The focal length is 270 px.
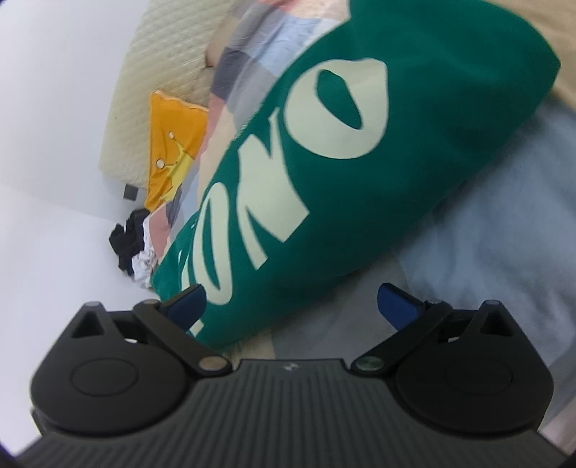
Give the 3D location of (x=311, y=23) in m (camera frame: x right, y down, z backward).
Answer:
(0.041, -0.430, -0.455)

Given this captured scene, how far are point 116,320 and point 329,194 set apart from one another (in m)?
0.109

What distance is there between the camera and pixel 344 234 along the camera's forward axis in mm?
137

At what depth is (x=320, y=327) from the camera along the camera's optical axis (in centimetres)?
21.1

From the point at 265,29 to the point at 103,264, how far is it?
1.558m

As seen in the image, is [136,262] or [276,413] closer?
[276,413]

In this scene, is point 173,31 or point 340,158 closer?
point 340,158

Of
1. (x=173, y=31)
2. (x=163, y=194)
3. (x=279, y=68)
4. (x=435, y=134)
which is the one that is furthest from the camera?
(x=163, y=194)

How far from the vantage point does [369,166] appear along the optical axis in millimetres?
118

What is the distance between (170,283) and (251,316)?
7.77 inches

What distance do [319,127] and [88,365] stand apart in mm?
139

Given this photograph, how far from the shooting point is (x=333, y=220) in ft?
0.441

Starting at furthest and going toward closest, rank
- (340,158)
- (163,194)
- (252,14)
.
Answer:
(163,194) → (252,14) → (340,158)

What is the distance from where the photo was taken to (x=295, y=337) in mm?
232

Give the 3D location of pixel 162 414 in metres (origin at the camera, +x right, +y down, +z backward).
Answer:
(-0.025, 0.037, -0.037)

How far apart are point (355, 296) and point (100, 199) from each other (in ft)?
5.831

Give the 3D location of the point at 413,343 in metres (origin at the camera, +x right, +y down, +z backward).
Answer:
(0.033, 0.033, -0.063)

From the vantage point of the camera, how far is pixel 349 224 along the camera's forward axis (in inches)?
5.24

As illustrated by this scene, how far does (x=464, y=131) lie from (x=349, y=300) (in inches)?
5.70

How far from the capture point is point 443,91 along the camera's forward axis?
0.296 feet

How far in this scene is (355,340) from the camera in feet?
0.594

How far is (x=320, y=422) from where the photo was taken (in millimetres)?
39

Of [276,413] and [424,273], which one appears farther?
[424,273]
